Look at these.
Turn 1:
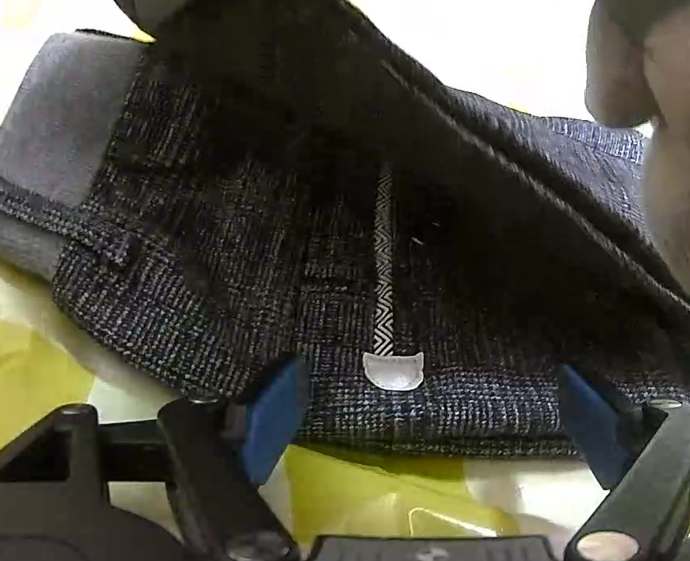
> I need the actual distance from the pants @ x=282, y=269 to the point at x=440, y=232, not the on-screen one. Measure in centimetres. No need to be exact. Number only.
6
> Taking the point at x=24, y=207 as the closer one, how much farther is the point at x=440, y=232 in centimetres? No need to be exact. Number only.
4
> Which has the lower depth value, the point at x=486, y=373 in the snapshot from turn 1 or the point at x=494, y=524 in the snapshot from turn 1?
point at x=494, y=524 in the snapshot from turn 1
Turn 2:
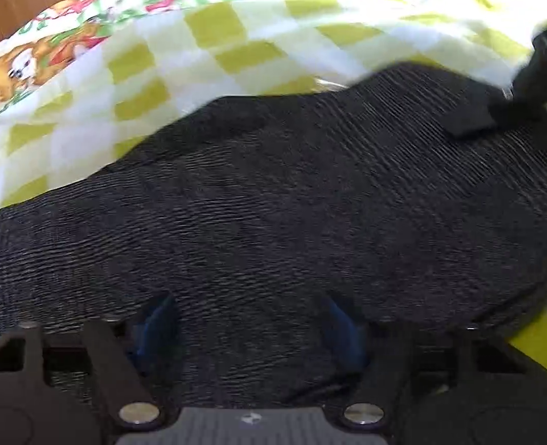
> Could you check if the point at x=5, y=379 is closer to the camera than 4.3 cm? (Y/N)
N
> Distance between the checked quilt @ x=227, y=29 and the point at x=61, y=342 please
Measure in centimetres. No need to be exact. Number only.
39
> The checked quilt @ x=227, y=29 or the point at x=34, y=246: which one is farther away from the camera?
checked quilt @ x=227, y=29
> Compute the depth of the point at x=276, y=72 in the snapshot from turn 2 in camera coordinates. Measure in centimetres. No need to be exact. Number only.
30
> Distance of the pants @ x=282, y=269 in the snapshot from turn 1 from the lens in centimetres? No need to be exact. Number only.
19
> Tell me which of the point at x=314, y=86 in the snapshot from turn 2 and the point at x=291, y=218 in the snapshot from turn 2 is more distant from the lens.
point at x=314, y=86 in the snapshot from turn 2
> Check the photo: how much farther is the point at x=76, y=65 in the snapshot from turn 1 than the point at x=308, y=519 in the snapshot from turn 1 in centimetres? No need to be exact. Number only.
5
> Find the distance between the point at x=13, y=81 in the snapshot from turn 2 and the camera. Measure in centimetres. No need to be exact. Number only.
52
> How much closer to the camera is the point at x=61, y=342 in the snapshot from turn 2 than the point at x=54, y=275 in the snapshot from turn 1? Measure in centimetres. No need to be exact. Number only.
8
